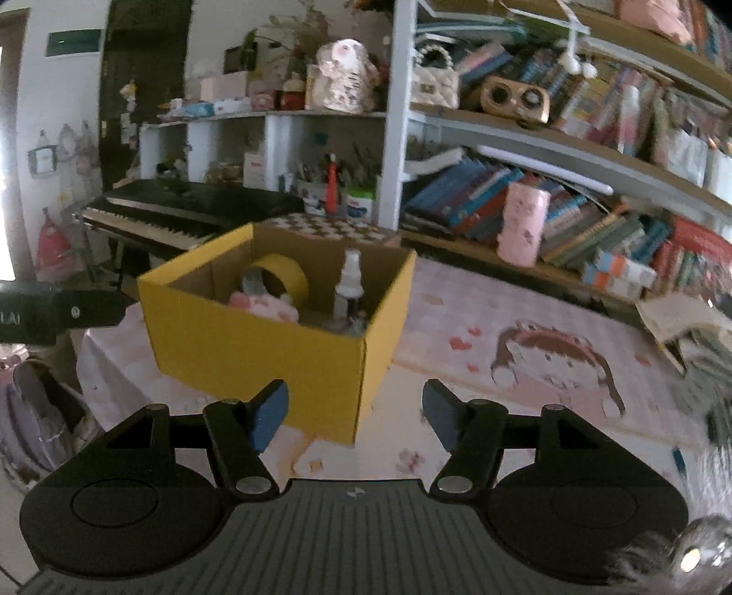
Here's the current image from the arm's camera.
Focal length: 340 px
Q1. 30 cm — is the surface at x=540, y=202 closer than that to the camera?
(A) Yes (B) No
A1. (B) No

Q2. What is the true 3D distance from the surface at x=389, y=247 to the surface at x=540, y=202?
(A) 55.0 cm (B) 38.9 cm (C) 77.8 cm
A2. (B) 38.9 cm

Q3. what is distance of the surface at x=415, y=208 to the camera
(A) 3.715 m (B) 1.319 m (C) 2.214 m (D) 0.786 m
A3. (D) 0.786 m

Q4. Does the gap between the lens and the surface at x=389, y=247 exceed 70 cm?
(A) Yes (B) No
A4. (B) No

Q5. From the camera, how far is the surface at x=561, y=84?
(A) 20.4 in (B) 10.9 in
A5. (A) 20.4 in

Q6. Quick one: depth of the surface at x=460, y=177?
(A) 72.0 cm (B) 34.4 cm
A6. (A) 72.0 cm

